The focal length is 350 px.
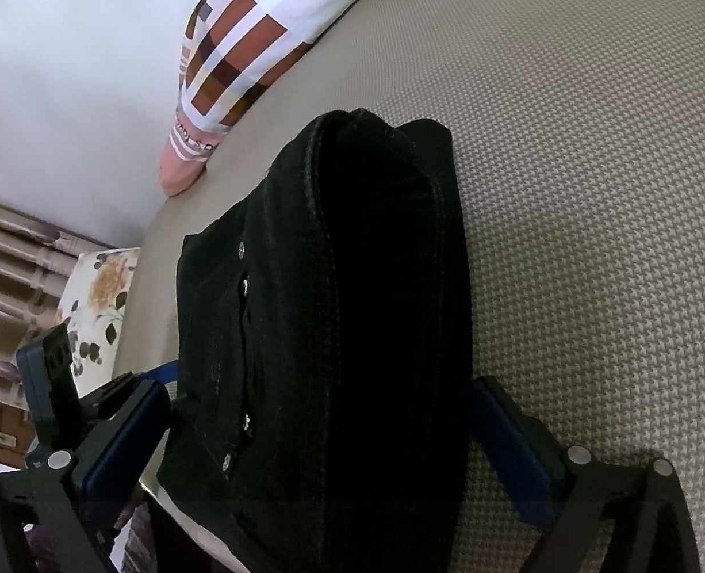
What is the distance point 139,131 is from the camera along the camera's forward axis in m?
0.698

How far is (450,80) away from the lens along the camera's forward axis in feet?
0.591

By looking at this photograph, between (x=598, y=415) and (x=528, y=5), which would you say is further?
(x=528, y=5)

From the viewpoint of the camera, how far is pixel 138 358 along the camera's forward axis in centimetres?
55.9

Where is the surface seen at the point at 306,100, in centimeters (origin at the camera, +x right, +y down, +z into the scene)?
(-4.2, -18.2, 31.5)

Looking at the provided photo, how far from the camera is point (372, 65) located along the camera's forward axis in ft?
0.808

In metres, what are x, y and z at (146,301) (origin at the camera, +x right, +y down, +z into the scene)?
(-0.397, 0.032, 0.609)

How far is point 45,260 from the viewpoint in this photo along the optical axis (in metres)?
0.955

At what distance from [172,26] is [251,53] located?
29.6 cm

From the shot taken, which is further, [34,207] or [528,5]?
[34,207]

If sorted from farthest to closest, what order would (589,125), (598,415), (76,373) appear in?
(76,373)
(589,125)
(598,415)

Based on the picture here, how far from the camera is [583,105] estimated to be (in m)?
0.117

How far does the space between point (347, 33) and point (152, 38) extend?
0.464 metres

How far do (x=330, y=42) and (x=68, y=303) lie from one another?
1060mm

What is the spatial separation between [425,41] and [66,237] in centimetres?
143.7

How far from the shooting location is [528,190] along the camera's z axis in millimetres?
133

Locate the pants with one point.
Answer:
(333,349)

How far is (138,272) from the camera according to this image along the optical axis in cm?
78.4
